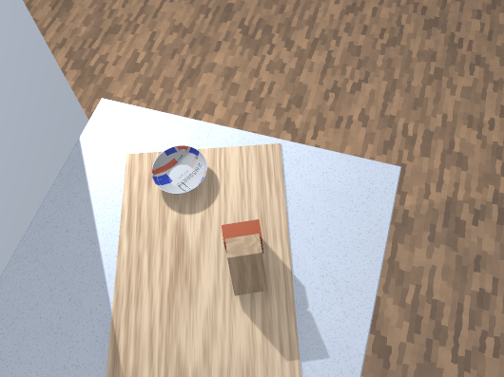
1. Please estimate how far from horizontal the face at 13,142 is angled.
About 90°
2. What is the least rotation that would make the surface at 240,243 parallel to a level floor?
About 23°
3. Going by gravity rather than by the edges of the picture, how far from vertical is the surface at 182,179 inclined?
About 90°
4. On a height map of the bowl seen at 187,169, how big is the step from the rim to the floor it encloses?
About 1.1 in
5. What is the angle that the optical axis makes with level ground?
About 62°
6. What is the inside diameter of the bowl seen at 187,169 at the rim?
About 4.1 in
